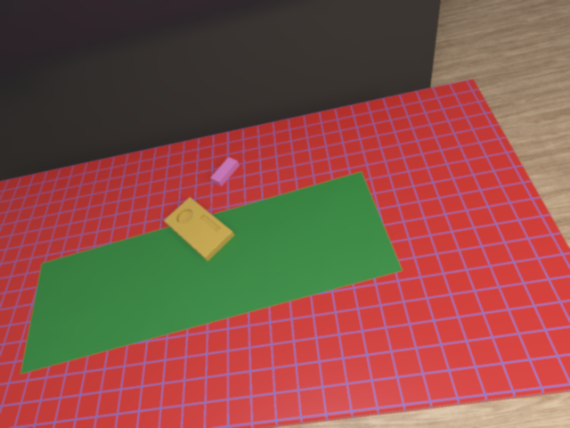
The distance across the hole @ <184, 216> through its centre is 33 millimetres.
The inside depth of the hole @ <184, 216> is 8 millimetres.
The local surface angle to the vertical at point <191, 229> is 90 deg.
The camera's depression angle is 54 deg.
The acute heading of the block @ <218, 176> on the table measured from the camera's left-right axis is 55 deg.
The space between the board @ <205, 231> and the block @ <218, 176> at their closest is 57 millimetres.
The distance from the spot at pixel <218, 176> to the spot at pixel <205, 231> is 126 millimetres.
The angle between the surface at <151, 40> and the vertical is 0 deg.
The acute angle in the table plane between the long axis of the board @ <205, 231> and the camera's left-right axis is 44 deg.
